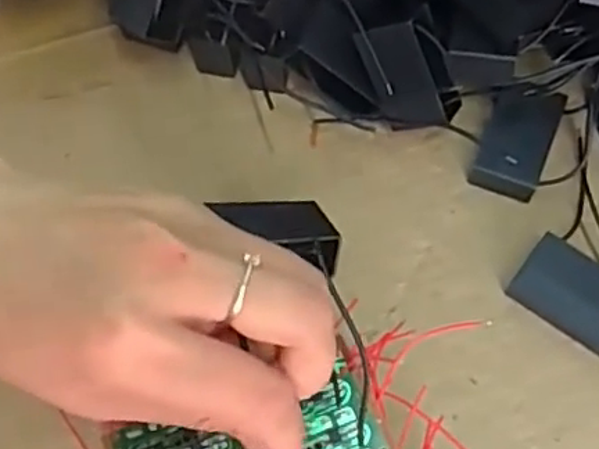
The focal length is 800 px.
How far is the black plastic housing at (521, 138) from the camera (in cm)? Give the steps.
Opposite edges: (540, 89), (502, 196)
True size ≈ 5.0 cm
Size in pixels = √((540 − 502)² + (196 − 89)²) = 114 px
Depth = focal length × true size ÷ size in pixels = 800 × 5.0 ÷ 114 = 35.1 cm
